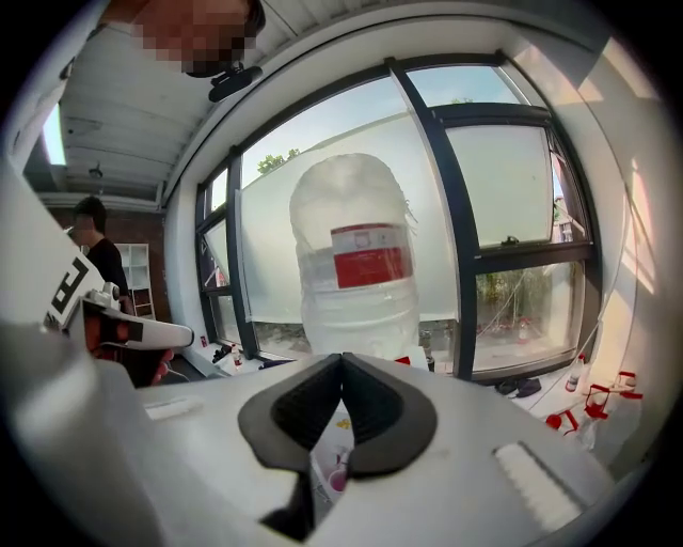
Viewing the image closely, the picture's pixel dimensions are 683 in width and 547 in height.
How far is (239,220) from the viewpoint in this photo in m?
1.347

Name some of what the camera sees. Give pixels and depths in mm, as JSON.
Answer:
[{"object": "red-labelled bottle", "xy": [358, 267], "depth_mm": 248}]

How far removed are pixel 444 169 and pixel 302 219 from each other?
2.450ft

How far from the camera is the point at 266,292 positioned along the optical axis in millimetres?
1258

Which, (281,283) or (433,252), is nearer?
(433,252)

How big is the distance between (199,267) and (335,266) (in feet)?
7.676

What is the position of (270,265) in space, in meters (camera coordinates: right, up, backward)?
(-0.555, 0.072, -1.213)

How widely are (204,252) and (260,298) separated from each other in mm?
1294

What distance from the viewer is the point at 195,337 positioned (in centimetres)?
153.7

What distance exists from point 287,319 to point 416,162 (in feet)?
4.401

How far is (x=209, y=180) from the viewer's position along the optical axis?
1.627m

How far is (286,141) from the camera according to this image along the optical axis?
1074 millimetres

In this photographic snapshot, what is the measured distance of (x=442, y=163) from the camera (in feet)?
1.966

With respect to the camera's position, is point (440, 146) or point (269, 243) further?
point (269, 243)

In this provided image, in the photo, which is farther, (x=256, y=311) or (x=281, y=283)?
(x=256, y=311)

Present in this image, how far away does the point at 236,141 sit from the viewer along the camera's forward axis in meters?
1.230

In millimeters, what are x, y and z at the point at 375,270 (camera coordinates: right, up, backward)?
(54, 6, -248)

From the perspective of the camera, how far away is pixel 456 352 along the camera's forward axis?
0.684 meters
